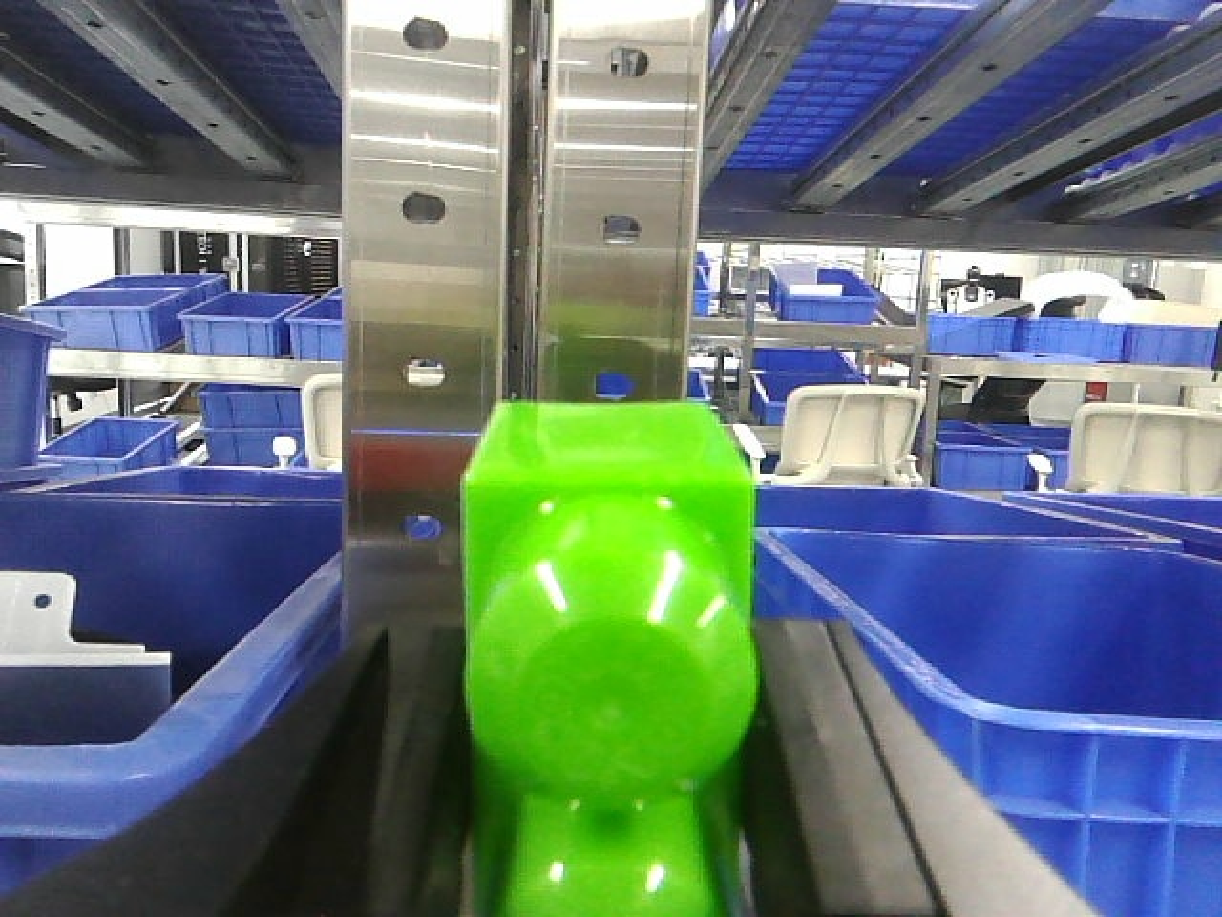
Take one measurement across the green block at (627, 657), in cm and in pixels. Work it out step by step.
Real size ~ 2.9 cm
Edge pixels: (466, 660), (754, 656)
Size in pixels = sqrt((754 - 466)**2 + (660 - 656)**2) = 288 px
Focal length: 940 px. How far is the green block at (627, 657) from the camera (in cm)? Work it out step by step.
Distance from the camera = focal length * real size / size in pixels = 940 * 2.9 / 288 = 9.5 cm
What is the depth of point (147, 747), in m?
0.196
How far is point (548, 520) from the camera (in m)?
0.097
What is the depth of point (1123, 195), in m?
0.921
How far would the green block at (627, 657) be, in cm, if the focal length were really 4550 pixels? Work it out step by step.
Distance from the camera = focal length * real size / size in pixels = 4550 * 2.9 / 288 = 45.8 cm
